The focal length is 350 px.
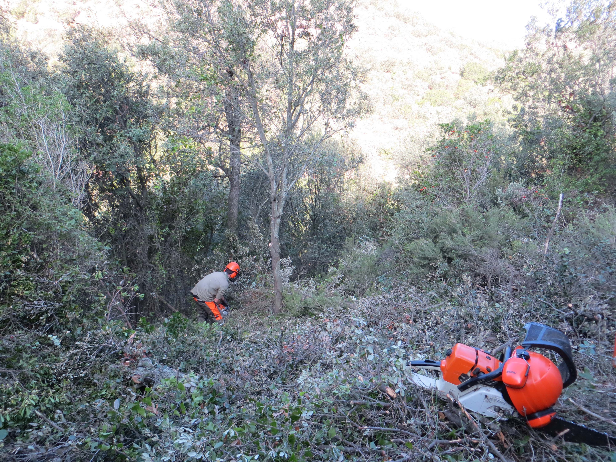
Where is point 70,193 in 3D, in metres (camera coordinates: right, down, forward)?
(-3.34, -0.53, 4.89)

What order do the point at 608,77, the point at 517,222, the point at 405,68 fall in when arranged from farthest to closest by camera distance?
1. the point at 405,68
2. the point at 608,77
3. the point at 517,222

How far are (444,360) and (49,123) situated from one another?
6.65m

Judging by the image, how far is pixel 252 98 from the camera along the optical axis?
7.25 metres

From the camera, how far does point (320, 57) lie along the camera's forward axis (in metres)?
6.89

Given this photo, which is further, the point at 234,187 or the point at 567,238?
the point at 234,187

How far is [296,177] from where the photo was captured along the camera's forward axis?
800 cm

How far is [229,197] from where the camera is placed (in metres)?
10.2

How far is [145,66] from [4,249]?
672 cm

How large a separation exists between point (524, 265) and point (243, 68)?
19.8 feet

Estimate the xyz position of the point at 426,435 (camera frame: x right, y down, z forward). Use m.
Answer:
(0.75, 1.29, 2.20)

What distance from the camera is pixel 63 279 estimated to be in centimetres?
374

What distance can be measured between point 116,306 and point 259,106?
4.80m

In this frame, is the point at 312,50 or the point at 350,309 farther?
the point at 312,50

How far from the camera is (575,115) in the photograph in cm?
924

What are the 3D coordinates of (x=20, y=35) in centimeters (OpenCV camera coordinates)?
(-844, -572, 1019)

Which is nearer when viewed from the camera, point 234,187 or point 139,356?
point 139,356

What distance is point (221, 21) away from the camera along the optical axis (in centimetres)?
659

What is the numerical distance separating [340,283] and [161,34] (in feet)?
23.1

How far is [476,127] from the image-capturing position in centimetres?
901

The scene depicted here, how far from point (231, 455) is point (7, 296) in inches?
111

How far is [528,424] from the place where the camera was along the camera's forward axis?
2.04 m

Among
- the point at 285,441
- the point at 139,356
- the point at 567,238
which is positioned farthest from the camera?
the point at 567,238
